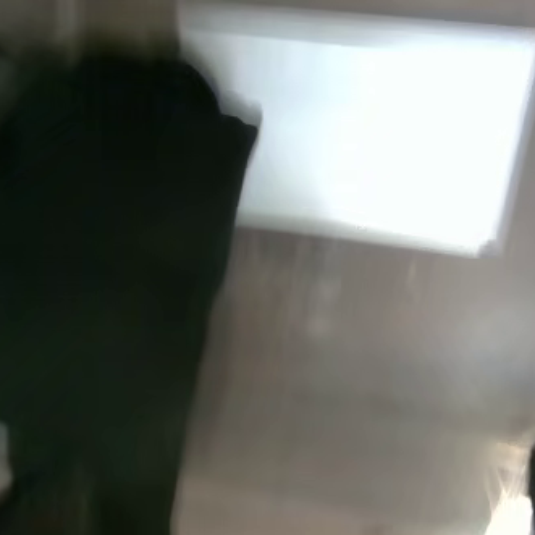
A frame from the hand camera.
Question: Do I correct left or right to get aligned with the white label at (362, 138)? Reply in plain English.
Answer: In this image, the white label at (362, 138) sits on the gripper's right.

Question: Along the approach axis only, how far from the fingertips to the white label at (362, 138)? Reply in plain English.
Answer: Measured along the approach axis, the fingertips are short of the white label at (362, 138) by 117 millimetres.

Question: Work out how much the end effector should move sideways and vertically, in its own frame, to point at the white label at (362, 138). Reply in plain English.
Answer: To center the white label at (362, 138) on the tool axis, the gripper moves 27 millimetres to the right and 43 millimetres up.

